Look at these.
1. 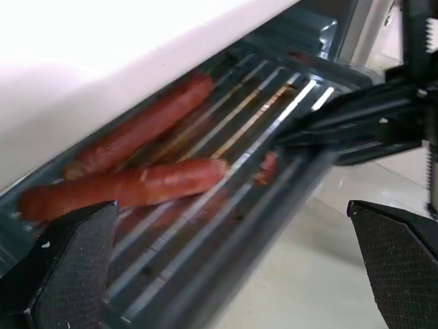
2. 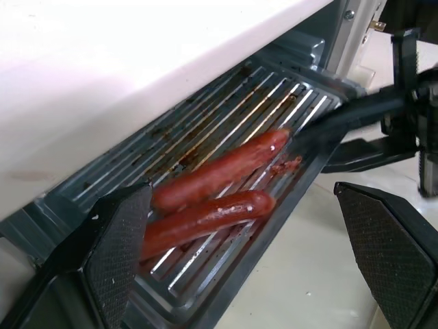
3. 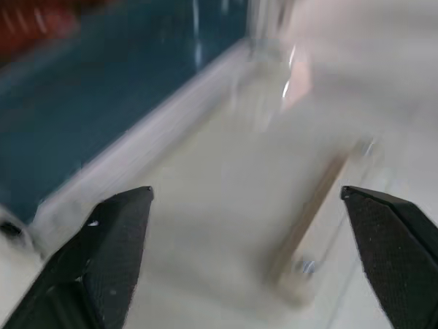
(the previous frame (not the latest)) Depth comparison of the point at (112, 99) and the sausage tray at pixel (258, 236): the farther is the sausage tray at pixel (258, 236).
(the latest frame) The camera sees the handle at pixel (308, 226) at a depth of 179 mm.
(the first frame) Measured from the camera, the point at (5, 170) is 61 mm away.
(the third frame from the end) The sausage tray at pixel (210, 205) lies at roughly 188 mm from the camera.
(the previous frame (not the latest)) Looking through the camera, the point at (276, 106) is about 235 mm away.
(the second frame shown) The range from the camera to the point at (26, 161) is 58 mm.
